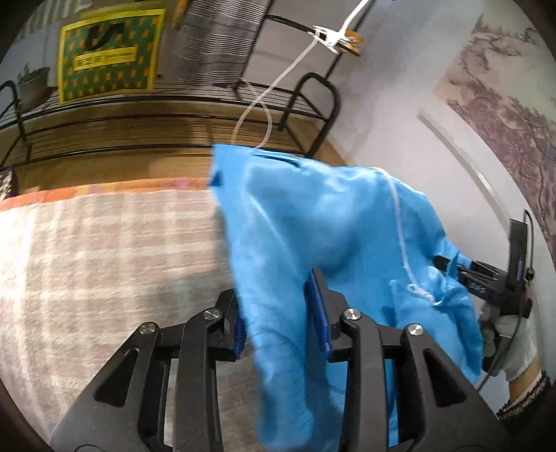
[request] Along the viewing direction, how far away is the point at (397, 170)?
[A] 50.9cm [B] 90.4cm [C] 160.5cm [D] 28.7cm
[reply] [B] 90.4cm
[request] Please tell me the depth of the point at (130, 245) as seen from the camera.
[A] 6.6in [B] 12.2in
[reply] [A] 6.6in
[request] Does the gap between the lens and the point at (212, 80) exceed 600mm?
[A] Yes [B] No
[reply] [B] No
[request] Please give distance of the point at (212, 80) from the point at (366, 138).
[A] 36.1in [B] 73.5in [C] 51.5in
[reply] [A] 36.1in
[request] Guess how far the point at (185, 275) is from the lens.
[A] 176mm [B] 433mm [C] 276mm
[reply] [A] 176mm
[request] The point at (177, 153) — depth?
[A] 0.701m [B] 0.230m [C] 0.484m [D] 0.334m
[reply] [A] 0.701m
